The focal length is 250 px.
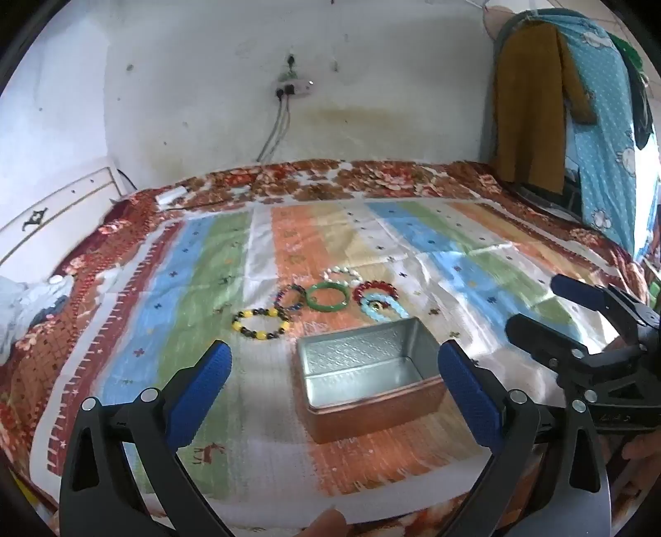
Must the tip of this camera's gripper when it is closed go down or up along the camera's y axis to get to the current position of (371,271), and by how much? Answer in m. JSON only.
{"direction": "up", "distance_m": 0.038}

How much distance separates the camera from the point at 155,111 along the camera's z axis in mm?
776

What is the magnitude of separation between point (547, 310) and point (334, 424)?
45.1 centimetres

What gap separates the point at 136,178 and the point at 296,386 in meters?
1.290

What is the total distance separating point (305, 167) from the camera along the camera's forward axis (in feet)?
3.479

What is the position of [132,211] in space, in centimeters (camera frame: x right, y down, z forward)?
(-81.9, -24.7, 76.5)

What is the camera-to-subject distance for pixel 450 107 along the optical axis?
3.490ft

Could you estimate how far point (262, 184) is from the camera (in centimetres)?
97.2

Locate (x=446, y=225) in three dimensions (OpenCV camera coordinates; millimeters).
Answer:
(338, -143, 710)

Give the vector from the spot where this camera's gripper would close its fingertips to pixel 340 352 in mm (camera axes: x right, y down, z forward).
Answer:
(6, 55, 144)

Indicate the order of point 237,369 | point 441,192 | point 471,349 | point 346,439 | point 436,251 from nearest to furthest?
point 346,439 < point 237,369 < point 471,349 < point 436,251 < point 441,192

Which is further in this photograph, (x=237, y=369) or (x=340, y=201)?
(x=340, y=201)

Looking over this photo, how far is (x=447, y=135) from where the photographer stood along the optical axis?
115.0 centimetres

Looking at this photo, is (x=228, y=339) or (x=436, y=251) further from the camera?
(x=436, y=251)

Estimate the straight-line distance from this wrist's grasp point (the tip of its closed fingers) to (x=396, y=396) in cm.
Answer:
10.6

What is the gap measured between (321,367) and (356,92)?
1.172 m

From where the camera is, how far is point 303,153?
107.8cm

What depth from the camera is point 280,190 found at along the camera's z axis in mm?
934

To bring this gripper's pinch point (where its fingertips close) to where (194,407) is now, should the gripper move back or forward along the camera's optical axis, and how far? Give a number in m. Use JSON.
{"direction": "back", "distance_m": 0.060}

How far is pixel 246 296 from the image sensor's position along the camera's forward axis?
1.349 feet

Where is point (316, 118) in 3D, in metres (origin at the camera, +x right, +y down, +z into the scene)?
(-0.085, -0.698, 0.998)

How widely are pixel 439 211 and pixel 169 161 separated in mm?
1197

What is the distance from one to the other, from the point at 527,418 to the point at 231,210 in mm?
873

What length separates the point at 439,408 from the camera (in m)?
0.235

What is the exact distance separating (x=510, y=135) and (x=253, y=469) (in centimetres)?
150.5

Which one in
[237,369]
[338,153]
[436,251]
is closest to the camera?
[237,369]

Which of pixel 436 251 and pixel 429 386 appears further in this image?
pixel 436 251
